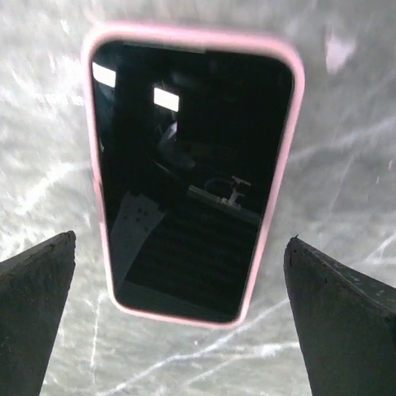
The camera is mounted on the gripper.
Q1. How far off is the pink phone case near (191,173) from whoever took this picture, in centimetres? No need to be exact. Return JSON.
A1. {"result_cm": 15}

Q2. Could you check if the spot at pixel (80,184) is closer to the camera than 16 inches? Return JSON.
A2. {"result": true}

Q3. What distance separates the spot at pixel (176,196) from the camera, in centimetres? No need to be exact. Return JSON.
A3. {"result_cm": 15}

